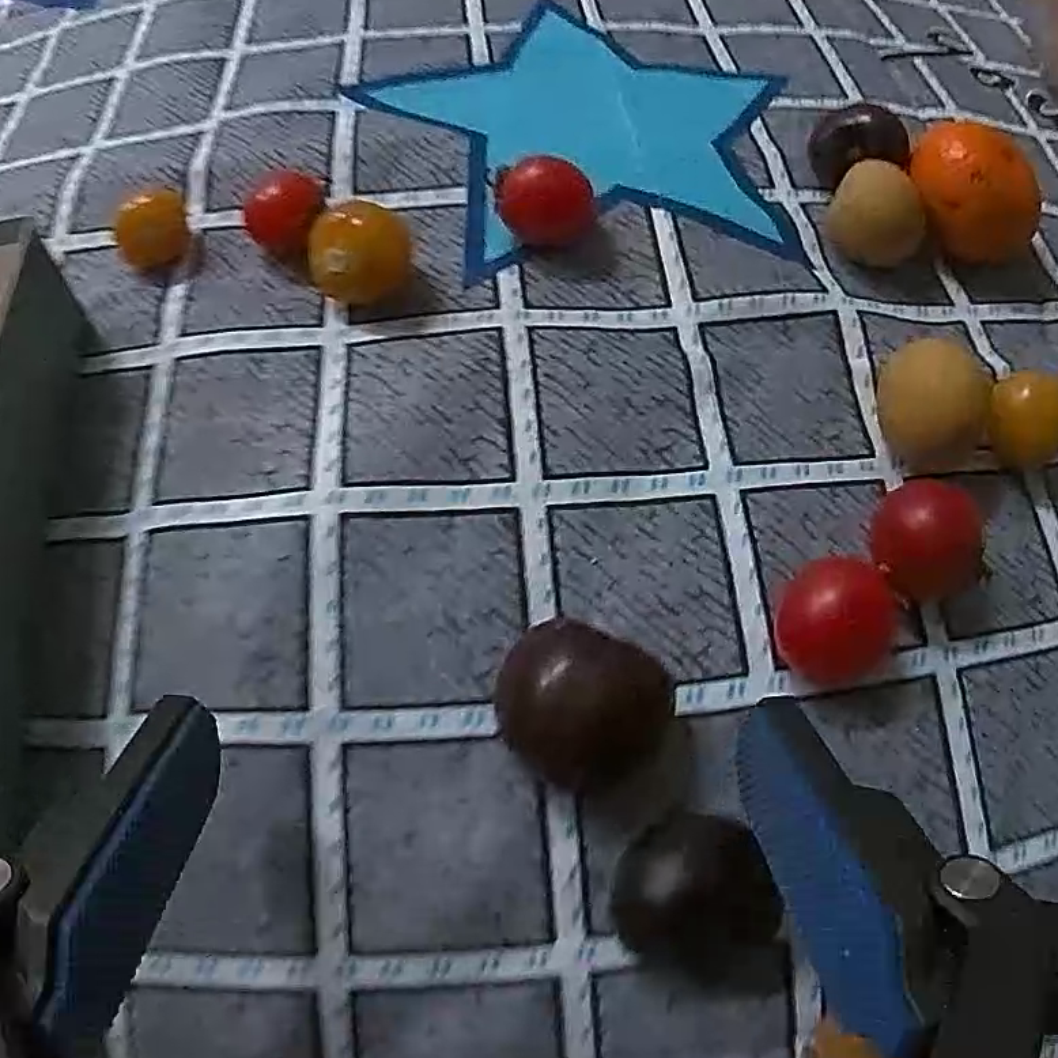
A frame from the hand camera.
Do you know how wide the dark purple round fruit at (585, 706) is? 1 in
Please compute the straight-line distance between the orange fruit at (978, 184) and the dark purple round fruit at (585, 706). 6 in
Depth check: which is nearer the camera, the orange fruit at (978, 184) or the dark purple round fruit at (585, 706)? the dark purple round fruit
